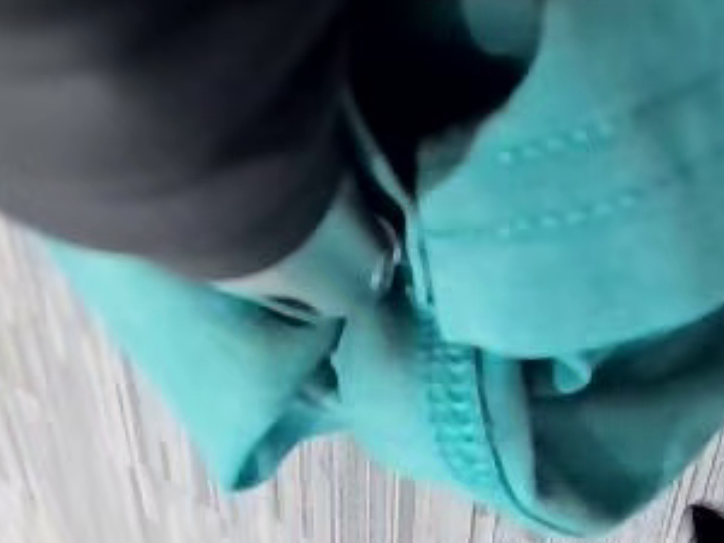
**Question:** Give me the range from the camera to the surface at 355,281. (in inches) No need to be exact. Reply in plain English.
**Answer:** Measured from the camera, the surface at 355,281 is 4 inches away.

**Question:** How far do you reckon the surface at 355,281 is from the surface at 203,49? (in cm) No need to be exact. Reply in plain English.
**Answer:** Measured in 3D, the distance from the surface at 355,281 to the surface at 203,49 is 3 centimeters.

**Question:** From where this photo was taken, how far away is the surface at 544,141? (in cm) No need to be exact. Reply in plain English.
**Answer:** In camera coordinates, the surface at 544,141 has a depth of 8 centimeters.

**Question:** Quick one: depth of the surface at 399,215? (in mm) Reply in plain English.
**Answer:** The camera is separated from the surface at 399,215 by 86 millimeters.

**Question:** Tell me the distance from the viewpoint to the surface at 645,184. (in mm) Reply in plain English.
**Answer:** The estimated depth of the surface at 645,184 from the camera is 76 millimeters.

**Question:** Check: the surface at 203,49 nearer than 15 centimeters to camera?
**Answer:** yep

